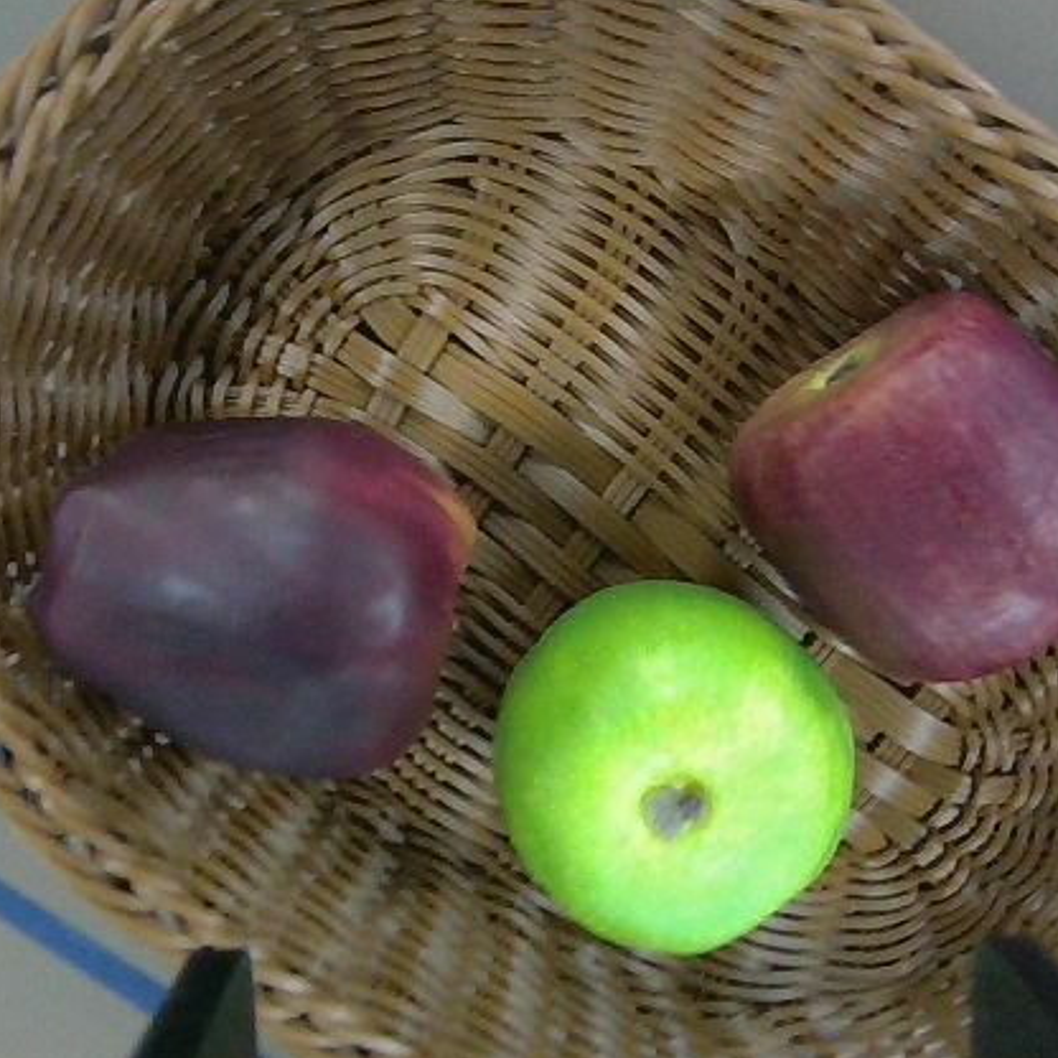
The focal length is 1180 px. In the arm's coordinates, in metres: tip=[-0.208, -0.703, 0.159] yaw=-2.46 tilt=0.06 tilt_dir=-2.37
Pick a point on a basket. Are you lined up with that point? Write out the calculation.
Basket: pixel (517, 202)
Where the gripper would land: (553, 779)
Gap right in the image ~ -0.002 m
Gap up in the image ~ 0.126 m
Image right, in the arm's axes = (cos(yaw), sin(yaw)) = (cos(-2.46), sin(-2.46)) = (-0.777, -0.630)
Image up, in the arm's axes = (-sin(yaw), cos(yaw)) = (0.630, -0.777)
Move = gap right * image right + gap up * image up = -0.002 * (-0.777, -0.630) + 0.126 * (0.630, -0.777) = (0.081, -0.097) m
Target = tip + move = (-0.208, -0.703) + (0.081, -0.097) = (-0.127, -0.800) m
Length of the move = sqrt(0.081**2 + (-0.097)**2) = 0.126 m
Lined up (within 0.02 m)? 0.126 >= 0.02, so no
